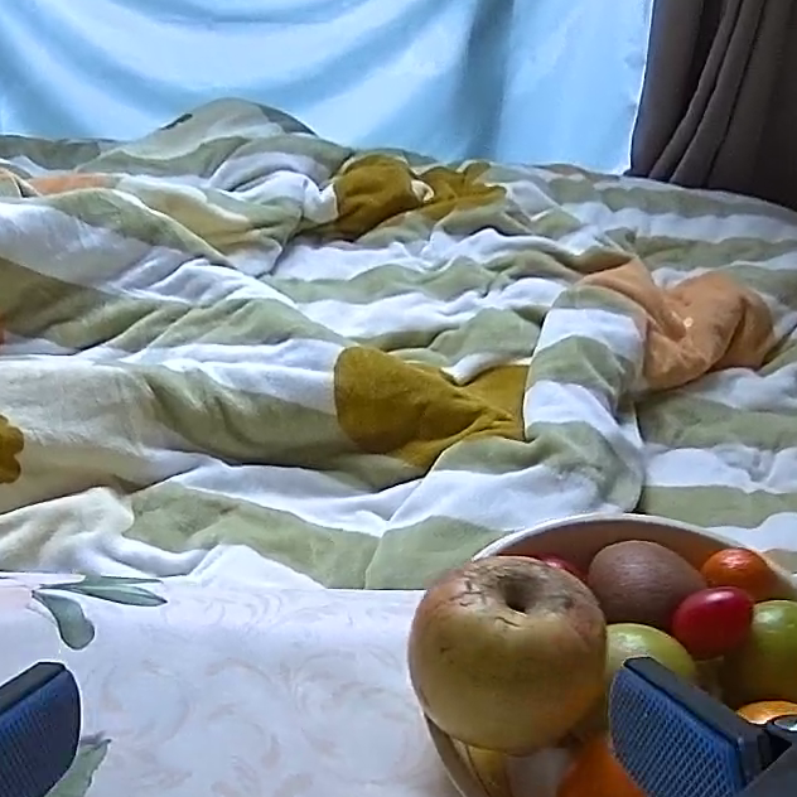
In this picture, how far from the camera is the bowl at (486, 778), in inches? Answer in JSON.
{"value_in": 13.1}

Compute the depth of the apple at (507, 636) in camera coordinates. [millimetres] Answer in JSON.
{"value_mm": 298}

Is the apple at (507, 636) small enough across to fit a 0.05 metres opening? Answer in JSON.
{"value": false}

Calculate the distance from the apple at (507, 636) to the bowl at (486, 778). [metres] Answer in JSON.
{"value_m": 0.071}

